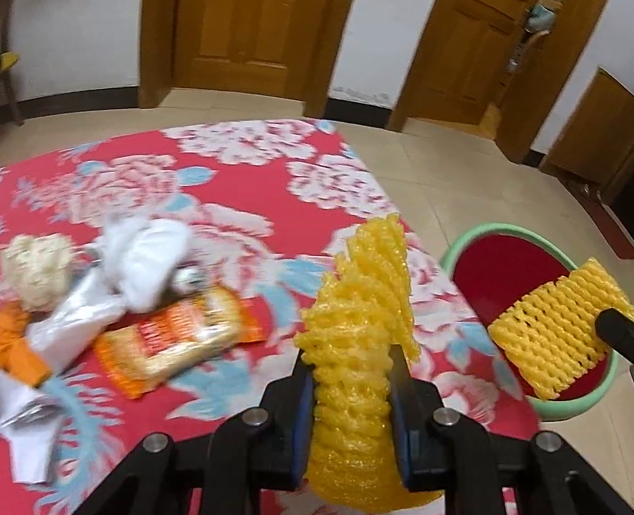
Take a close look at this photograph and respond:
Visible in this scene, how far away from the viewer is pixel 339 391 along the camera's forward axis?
90 millimetres

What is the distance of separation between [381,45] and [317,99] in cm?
42.2

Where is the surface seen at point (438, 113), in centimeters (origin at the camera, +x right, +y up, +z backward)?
(76.5, 94.7, -194.7)

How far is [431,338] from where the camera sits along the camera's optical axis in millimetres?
230

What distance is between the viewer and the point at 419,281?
264 millimetres

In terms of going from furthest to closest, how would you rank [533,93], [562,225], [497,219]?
[533,93], [562,225], [497,219]

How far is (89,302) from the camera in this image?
0.567 feet

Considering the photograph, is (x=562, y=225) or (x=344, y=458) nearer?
(x=344, y=458)

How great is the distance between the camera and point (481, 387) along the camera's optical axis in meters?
0.206

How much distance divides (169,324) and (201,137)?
0.253 m

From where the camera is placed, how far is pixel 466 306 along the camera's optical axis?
0.253 m

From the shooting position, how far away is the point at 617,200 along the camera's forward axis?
6.080 feet

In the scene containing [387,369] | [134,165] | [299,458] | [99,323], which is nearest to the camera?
[299,458]

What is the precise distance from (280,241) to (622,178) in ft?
9.332

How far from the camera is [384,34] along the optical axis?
1.301 metres

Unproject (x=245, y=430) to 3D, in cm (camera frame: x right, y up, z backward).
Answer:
(-1.8, -4.0, -7.1)

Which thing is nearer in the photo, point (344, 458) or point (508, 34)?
point (344, 458)

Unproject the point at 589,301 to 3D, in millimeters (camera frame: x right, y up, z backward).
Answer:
(151, -24, -142)

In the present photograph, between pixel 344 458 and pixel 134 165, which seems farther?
pixel 134 165

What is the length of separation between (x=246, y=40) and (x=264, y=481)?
6.281 feet

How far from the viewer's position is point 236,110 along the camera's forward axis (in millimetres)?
1572

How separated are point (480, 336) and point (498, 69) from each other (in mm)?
2317

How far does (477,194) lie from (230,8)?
158.9 centimetres
